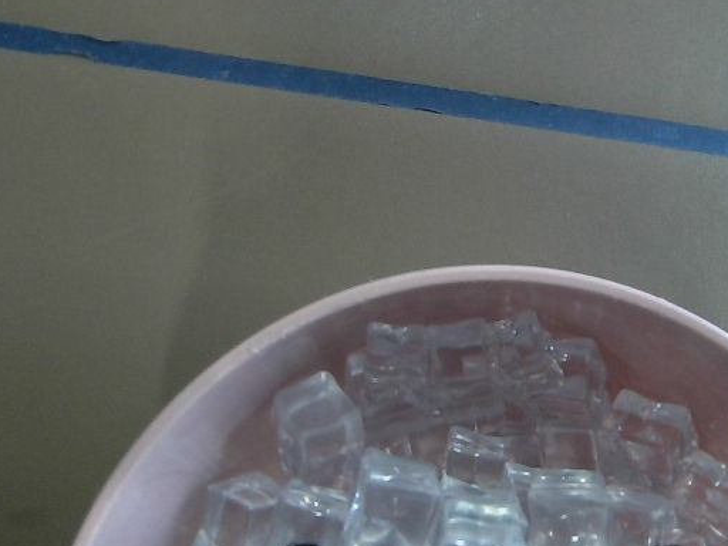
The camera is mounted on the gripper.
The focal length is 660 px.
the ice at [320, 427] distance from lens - 19.8 cm.
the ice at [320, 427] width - 2.6 cm.
